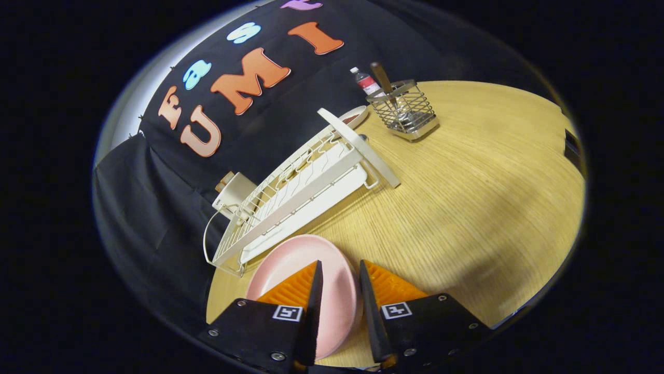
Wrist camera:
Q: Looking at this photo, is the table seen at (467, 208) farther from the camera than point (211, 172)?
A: Nope
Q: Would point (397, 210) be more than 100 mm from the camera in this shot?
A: Yep
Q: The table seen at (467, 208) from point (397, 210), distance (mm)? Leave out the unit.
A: 79
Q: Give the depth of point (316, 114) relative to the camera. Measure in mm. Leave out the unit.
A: 684
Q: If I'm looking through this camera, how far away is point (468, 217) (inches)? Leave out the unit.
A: 4.5
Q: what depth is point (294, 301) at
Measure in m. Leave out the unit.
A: 0.079
